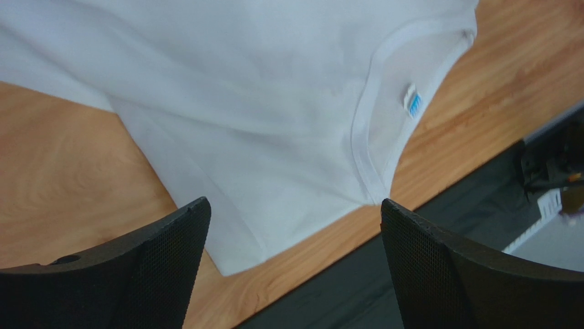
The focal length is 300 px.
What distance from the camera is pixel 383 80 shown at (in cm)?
28.2

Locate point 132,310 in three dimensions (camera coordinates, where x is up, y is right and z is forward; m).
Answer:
(-0.039, -0.044, 0.079)

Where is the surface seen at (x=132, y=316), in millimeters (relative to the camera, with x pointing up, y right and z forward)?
(-40, -44, 79)

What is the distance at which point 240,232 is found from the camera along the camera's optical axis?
9.74 inches

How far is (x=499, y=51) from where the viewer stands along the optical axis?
33.5 centimetres

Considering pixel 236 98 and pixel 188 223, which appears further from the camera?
pixel 236 98

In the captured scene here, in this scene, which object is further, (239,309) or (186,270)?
(239,309)

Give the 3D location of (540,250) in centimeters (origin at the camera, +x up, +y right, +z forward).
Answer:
(-11.2, 33.0, 39.6)

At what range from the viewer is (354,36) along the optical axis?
0.27 m

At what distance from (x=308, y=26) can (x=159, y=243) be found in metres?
0.22

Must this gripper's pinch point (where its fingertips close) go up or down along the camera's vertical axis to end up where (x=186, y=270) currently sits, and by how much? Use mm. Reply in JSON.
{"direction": "down", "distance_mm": 22}

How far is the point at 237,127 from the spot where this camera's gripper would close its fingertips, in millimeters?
111

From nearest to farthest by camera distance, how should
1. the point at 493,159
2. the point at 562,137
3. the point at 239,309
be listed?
the point at 239,309
the point at 493,159
the point at 562,137

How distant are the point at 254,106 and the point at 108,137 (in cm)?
10.8

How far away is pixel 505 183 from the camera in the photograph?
0.36m

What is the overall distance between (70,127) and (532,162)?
0.48 meters

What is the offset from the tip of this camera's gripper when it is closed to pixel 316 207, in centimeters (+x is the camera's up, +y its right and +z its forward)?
(-1.7, 2.0, 12.2)

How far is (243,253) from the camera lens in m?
0.25

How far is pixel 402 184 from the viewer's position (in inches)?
11.99

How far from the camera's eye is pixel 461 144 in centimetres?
32.9

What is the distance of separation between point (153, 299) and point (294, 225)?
0.18 metres

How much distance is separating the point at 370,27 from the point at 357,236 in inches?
7.81

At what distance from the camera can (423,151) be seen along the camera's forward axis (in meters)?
0.31

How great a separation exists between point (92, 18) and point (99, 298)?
203mm

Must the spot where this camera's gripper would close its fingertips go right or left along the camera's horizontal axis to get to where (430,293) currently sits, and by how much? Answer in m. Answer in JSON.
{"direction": "right", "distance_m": 0.043}

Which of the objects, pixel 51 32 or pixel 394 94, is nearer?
pixel 51 32

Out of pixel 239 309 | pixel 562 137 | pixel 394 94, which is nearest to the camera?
pixel 239 309
